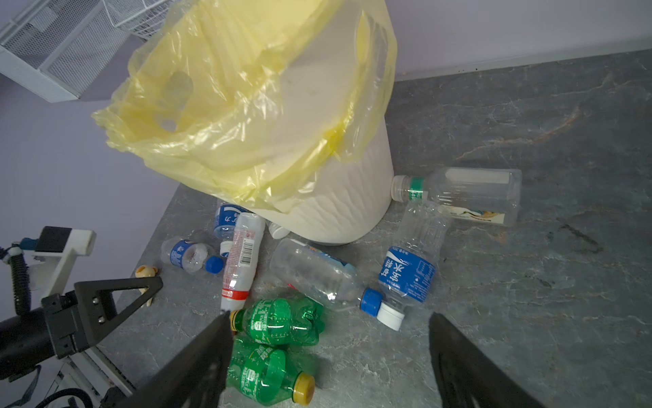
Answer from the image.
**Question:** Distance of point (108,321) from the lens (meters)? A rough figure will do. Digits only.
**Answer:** 0.26

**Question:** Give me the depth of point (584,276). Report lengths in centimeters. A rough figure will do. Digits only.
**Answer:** 26

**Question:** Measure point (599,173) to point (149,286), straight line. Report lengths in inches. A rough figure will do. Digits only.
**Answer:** 24

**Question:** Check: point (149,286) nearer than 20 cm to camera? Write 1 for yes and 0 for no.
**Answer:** 0

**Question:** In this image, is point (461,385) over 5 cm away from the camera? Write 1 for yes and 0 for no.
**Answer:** 1

